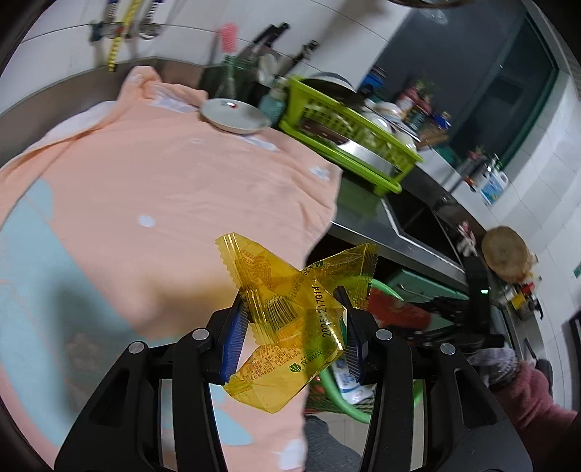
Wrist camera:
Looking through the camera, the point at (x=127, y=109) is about 35 centimetres away.
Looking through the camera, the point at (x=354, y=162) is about 54 centimetres away.
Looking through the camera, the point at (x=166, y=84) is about 41 centimetres away.
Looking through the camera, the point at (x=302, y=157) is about 50 centimetres away.
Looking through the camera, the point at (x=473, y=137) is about 80 centimetres away.
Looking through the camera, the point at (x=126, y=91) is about 32 centimetres away.
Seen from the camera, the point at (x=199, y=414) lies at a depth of 4 centimetres.
